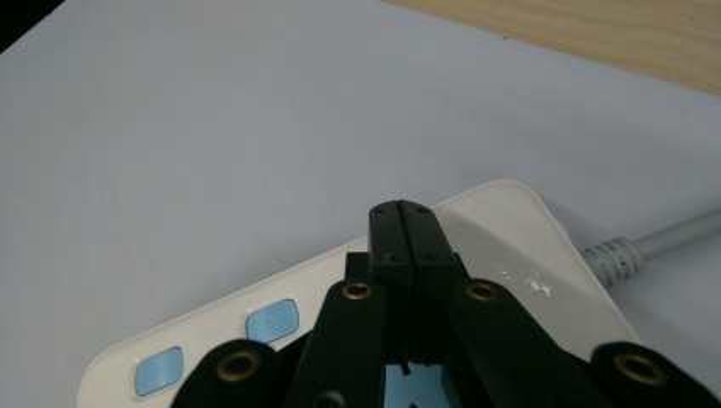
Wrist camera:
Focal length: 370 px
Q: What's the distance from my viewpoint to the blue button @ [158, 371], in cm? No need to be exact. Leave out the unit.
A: 12
